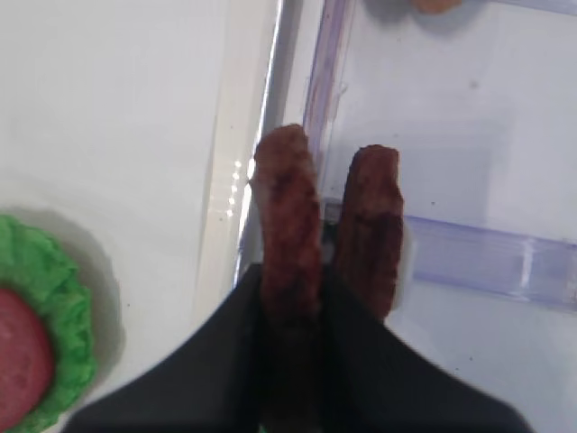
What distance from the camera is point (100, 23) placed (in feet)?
0.745

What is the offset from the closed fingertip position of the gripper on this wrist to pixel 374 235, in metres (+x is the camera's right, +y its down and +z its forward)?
(0.027, -0.015, 0.016)

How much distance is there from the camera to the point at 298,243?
0.092 metres

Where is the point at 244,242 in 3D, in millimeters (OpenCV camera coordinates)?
(-25, 21, 235)

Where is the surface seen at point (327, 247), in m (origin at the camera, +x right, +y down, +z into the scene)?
(0.019, 0.024, 0.230)

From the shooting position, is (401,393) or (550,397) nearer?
(401,393)

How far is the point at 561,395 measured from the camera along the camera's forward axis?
23.6cm

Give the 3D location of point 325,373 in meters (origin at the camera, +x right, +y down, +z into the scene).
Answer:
(0.007, 0.035, 0.091)

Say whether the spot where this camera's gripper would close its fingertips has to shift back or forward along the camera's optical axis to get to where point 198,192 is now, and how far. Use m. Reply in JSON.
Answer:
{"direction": "forward", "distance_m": 0.111}

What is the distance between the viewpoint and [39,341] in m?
0.213

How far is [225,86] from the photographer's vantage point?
0.227 m

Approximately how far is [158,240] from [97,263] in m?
0.035

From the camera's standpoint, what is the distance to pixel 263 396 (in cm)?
9.9

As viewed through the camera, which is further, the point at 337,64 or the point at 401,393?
the point at 337,64

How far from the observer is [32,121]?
234mm

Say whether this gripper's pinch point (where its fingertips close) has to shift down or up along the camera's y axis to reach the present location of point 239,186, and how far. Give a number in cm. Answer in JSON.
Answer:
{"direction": "up", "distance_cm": 3.4}

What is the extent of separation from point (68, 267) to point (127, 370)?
0.069 metres

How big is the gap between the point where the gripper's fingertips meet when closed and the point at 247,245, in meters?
0.115

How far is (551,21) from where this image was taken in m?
0.220

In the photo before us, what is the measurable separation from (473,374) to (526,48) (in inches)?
6.74

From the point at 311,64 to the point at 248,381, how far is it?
186mm

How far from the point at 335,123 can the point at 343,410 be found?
0.180 metres

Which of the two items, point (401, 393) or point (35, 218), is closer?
point (401, 393)

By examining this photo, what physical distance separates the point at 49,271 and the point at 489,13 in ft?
0.826

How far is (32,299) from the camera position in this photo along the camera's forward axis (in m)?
0.219
